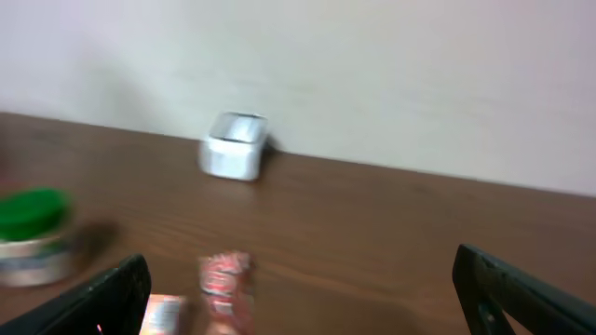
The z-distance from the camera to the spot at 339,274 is 337mm.
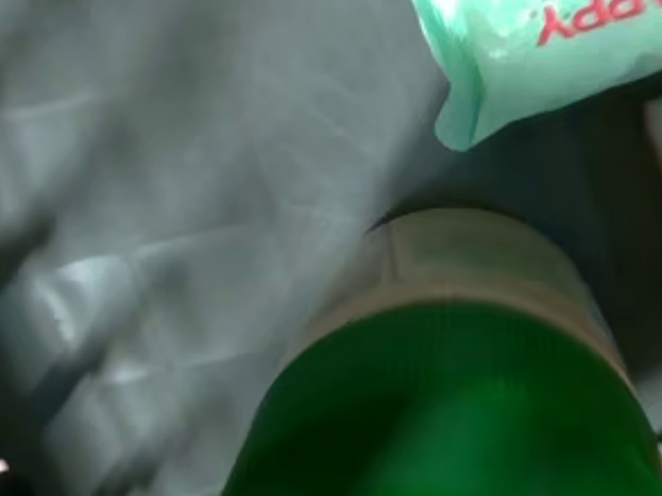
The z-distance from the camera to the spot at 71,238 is 188mm.
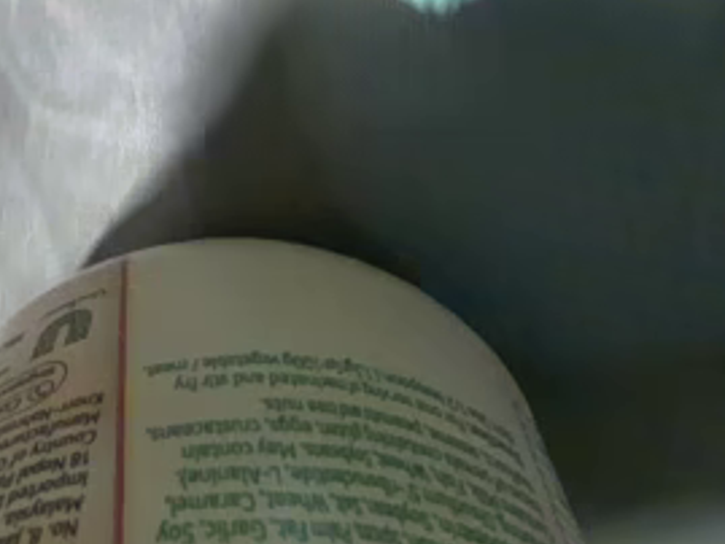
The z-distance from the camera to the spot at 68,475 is 62mm.
